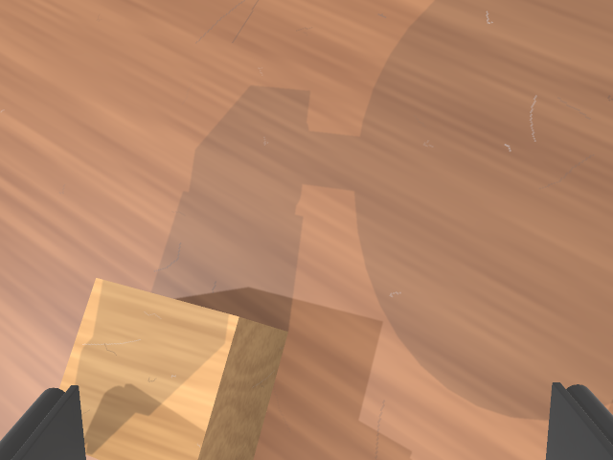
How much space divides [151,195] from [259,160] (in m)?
0.034

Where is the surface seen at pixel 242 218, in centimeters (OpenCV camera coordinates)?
(-1.8, -0.3, 17.6)

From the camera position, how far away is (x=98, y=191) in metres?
0.191

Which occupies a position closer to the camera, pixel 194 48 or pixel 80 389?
pixel 80 389

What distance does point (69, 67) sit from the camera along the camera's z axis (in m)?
0.205

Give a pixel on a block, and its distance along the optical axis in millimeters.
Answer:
[170, 378], 132 millimeters

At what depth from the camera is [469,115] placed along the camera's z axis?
0.166 meters

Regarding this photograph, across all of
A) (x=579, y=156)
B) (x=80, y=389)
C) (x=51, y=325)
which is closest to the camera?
(x=80, y=389)

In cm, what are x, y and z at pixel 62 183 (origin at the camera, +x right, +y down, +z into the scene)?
(-7.6, -1.4, 19.5)

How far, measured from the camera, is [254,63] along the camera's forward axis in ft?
0.615

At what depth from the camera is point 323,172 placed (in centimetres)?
17.3

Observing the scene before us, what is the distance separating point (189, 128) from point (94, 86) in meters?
0.039

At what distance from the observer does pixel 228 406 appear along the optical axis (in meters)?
0.136

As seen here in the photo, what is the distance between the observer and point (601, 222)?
151 mm

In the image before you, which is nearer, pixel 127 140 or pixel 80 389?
pixel 80 389

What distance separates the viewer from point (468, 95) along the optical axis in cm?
16.8

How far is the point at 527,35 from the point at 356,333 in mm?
91

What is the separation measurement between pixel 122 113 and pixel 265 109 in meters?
0.048
